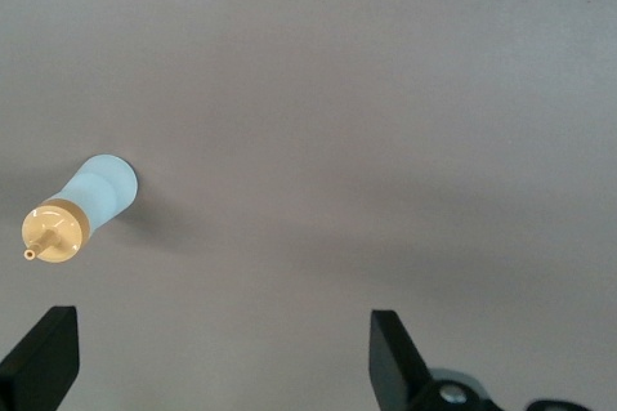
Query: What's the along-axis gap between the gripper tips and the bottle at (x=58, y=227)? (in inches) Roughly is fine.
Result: 10
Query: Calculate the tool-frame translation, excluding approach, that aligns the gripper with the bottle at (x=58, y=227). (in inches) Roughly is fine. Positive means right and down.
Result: [-6, 2]
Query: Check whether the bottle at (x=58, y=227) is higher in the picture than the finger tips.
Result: yes
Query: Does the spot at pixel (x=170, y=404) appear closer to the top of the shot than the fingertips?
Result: no
